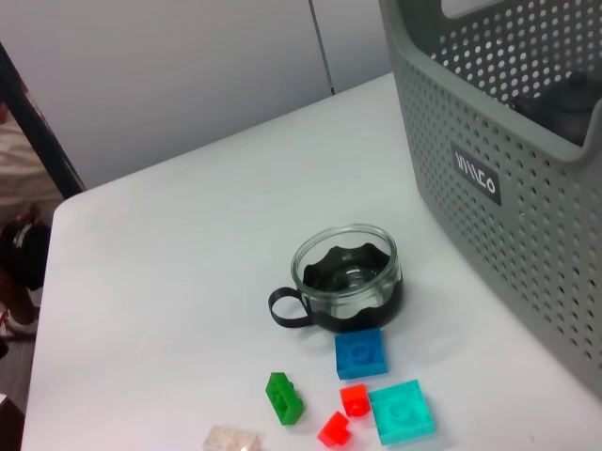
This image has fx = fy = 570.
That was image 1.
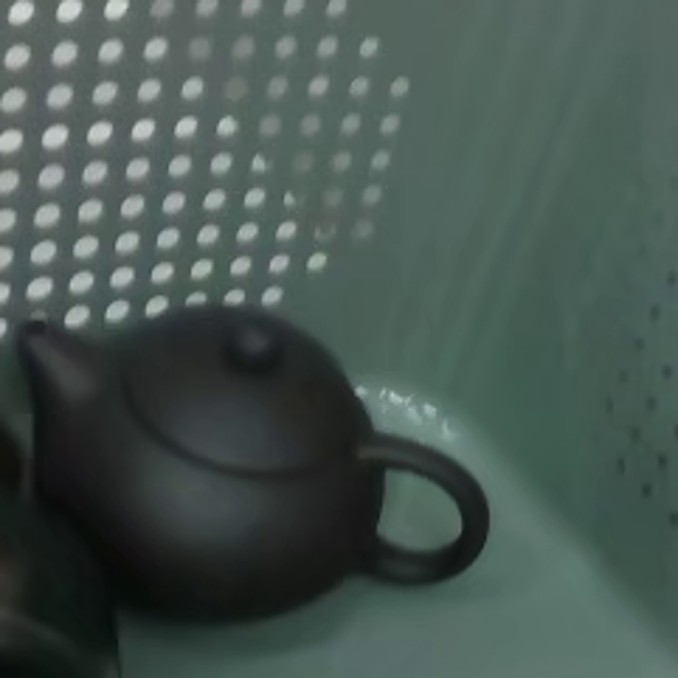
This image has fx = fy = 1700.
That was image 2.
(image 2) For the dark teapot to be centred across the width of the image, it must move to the right.
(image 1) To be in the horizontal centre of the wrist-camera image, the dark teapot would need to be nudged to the left.
